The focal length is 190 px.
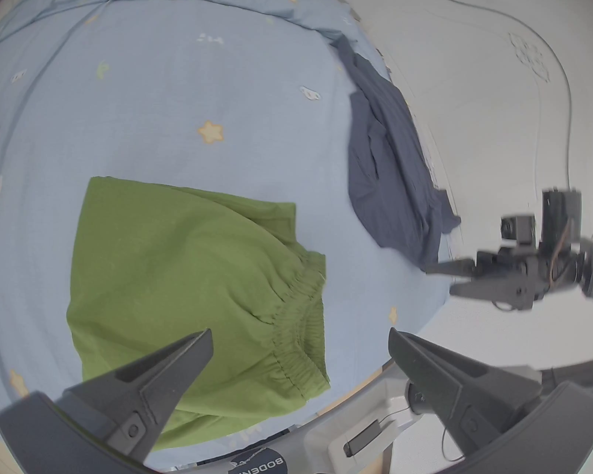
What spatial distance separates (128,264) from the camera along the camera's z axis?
0.455ft

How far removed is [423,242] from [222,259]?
48.5 cm

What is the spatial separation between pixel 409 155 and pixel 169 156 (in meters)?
0.587

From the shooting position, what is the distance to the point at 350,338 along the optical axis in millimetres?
285

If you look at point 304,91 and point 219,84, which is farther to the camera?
point 304,91

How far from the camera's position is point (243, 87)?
264 mm

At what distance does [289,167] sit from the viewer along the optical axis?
28.1 cm

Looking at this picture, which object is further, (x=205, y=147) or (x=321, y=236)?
(x=321, y=236)

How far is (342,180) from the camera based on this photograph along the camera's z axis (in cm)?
33.4

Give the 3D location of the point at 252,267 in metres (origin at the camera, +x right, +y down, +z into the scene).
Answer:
(-0.040, 0.027, 0.170)

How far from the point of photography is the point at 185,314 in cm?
16.8

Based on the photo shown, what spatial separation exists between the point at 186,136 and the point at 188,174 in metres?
0.056

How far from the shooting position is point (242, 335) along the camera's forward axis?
0.183 meters

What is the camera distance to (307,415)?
0.731ft

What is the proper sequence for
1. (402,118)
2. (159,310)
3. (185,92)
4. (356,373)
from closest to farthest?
1. (159,310)
2. (185,92)
3. (356,373)
4. (402,118)

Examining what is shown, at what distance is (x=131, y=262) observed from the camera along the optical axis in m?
0.140

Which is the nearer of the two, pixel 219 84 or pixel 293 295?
pixel 293 295

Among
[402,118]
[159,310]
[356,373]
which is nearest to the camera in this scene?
[159,310]

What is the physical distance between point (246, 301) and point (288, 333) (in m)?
0.061

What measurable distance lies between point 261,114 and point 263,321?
297 mm

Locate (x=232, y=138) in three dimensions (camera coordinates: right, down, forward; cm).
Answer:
(-8.9, -13.7, 24.2)

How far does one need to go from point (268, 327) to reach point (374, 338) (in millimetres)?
233

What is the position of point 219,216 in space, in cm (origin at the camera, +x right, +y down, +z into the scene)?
(-6.8, -1.8, 16.2)
